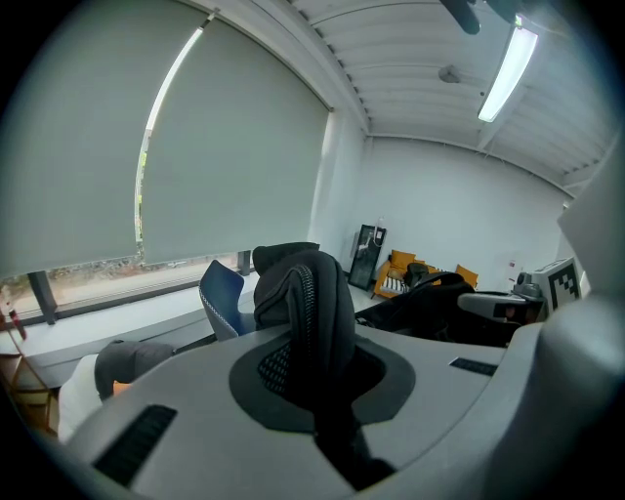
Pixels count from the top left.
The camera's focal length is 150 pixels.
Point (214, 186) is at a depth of 83.1cm.
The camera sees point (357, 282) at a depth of 232.4cm.
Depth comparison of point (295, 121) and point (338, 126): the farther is point (338, 126).
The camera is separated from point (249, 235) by 120.1cm.
